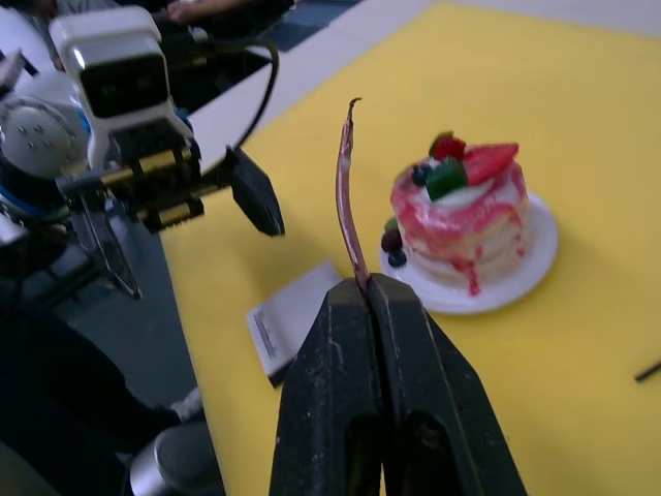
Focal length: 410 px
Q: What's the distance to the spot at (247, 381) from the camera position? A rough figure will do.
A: About 0.29 meters.
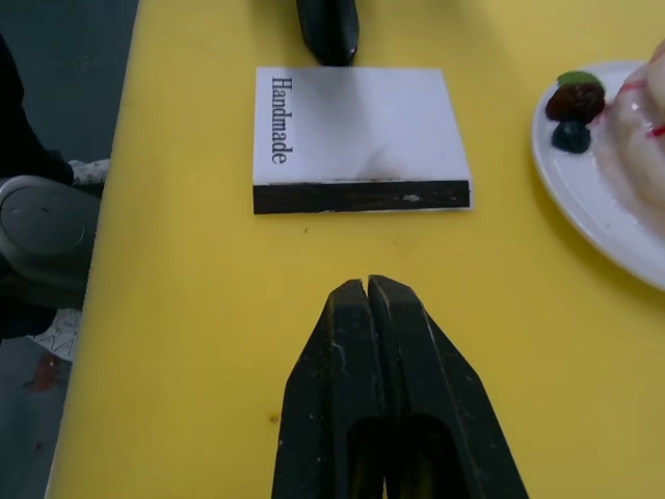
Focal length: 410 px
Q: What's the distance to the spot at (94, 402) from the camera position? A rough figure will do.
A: About 0.12 meters.
